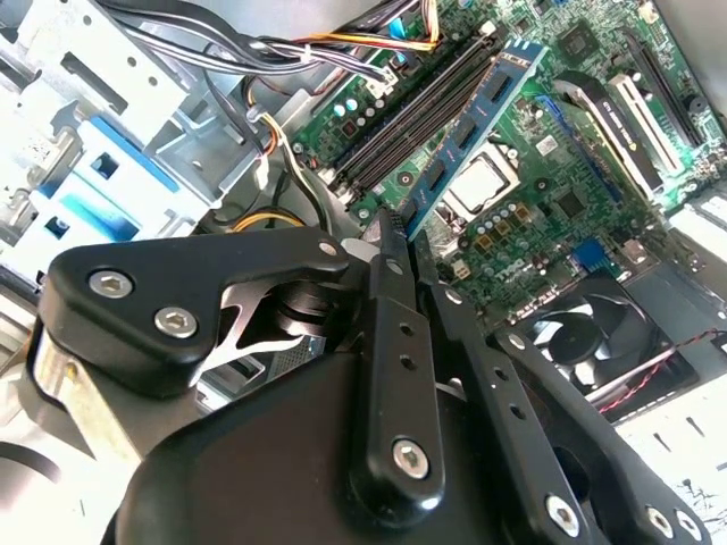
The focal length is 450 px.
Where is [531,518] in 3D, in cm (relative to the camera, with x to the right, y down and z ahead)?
(2.5, 3.7, 6.5)

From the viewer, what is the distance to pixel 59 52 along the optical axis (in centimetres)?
17.5

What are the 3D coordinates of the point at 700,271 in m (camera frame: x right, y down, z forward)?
(0.229, 0.002, 0.301)

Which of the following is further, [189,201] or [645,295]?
[645,295]

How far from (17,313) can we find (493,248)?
1.058 feet

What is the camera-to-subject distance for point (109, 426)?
2.81 inches

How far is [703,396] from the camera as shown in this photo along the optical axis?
242 millimetres

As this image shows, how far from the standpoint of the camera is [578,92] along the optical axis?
0.25 meters

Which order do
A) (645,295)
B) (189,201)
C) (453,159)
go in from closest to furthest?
1. (453,159)
2. (189,201)
3. (645,295)

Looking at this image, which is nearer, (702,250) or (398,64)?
(398,64)

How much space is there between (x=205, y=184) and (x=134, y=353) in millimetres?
157

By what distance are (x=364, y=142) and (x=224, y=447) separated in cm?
28.1

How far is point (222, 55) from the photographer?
24.6 cm

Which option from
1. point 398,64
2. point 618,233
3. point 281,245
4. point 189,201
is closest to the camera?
point 281,245

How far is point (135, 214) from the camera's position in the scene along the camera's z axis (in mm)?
199

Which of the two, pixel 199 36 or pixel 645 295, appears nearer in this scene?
pixel 199 36

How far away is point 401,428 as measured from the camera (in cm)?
7.1

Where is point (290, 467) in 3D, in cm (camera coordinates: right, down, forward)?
(-1.0, 2.9, 6.5)

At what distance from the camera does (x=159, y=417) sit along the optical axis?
7.4 cm

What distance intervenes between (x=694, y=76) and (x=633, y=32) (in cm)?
5.8

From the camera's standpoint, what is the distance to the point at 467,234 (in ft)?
1.21

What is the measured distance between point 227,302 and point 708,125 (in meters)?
0.38
